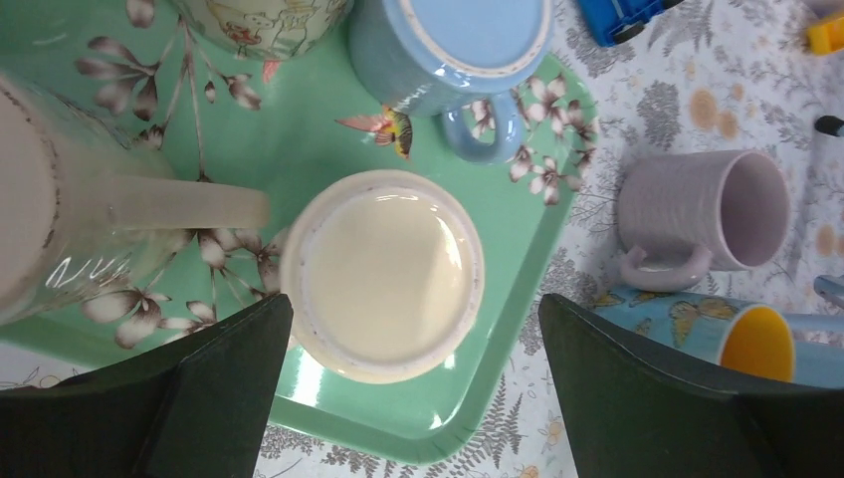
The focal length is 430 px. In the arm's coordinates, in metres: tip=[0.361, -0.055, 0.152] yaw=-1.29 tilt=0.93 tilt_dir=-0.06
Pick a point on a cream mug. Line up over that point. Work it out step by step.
Cream mug: at (98, 209)
Where the gripper would land: (375, 283)
Error right in the image ~ -0.095 m
Error up in the image ~ 0.029 m
Image right, in the arm's axes = (cos(yaw), sin(yaw)) = (cos(-1.29), sin(-1.29)) = (0.277, -0.961)
Image up, in the arm's axes = (-sin(yaw), cos(yaw)) = (0.961, 0.277)
Move = error right * image right + error up * image up = -0.095 * (0.277, -0.961) + 0.029 * (0.961, 0.277) = (0.002, 0.099) m
Target = tip + move = (0.361, -0.055) + (0.002, 0.099) = (0.363, 0.044) m
Distance to move = sqrt(0.002**2 + 0.099**2) = 0.099 m
Lined up before the move (within 0.02 m)? 0.099 >= 0.02, so no
